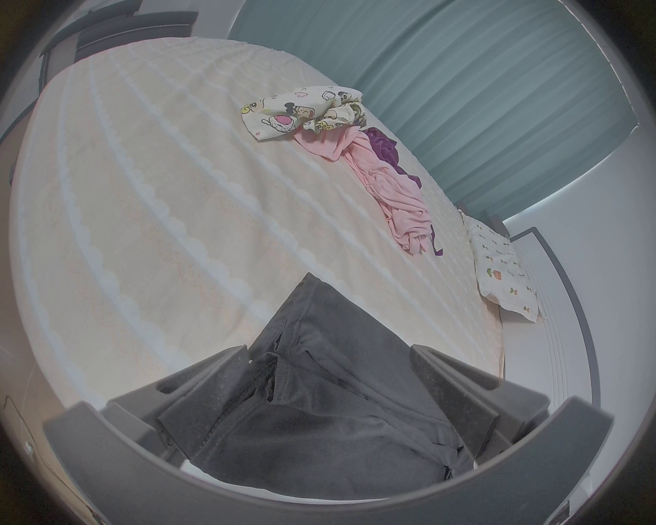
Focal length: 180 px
Check whether the distance from the camera to the surface at 295,164 is below 400 millimetres. Yes or no? -> Yes.
Check whether the distance from the camera to the surface at 198,347 is below 270 millimetres. Yes or no? -> Yes.
Check whether the distance from the camera to the surface at 466,233 is below 2000 millimetres. Yes or no? -> Yes.
Check whether the distance from the camera to the surface at 286,322 is below 200 millimetres. Yes or no? -> Yes.
